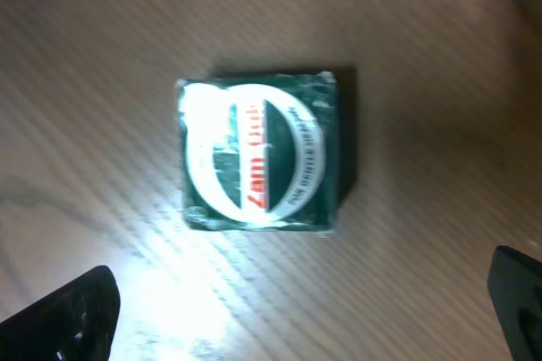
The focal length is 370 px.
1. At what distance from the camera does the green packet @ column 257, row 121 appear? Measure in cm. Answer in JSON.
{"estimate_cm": 14.3}
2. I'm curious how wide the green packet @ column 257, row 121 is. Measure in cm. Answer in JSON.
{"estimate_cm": 6.2}
